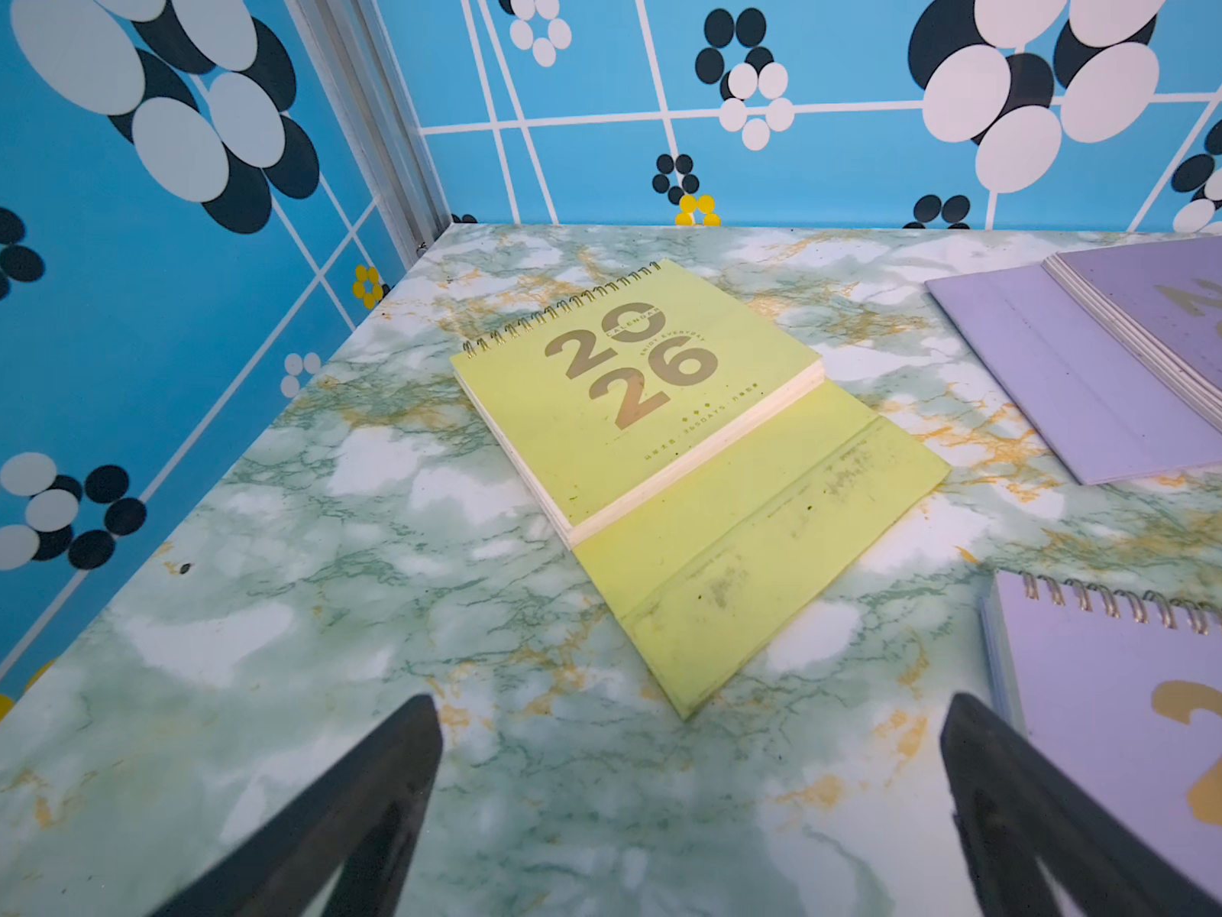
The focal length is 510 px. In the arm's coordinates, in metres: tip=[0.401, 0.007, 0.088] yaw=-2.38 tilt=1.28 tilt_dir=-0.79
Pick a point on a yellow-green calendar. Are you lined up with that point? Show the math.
Yellow-green calendar: at (636, 413)
Going straight down, the gripper lands at: (691, 831)
Offset right in the image: about -0.025 m
Offset up in the image: about 0.156 m
Image right, in the arm's axes = (cos(yaw), sin(yaw)) = (cos(-2.38), sin(-2.38)) = (-0.724, -0.690)
Image up, in the arm's axes = (-sin(yaw), cos(yaw)) = (0.690, -0.724)
Move = offset right * image right + offset up * image up = -0.025 * (-0.724, -0.690) + 0.156 * (0.690, -0.724) = (0.126, -0.096) m
Target = tip + move = (0.401, 0.007) + (0.126, -0.096) = (0.527, -0.089) m
Length of the move = sqrt(0.126^2 + (-0.096)^2) = 0.158 m
Lined up (within 0.02 m)? 0.158 >= 0.02, so no
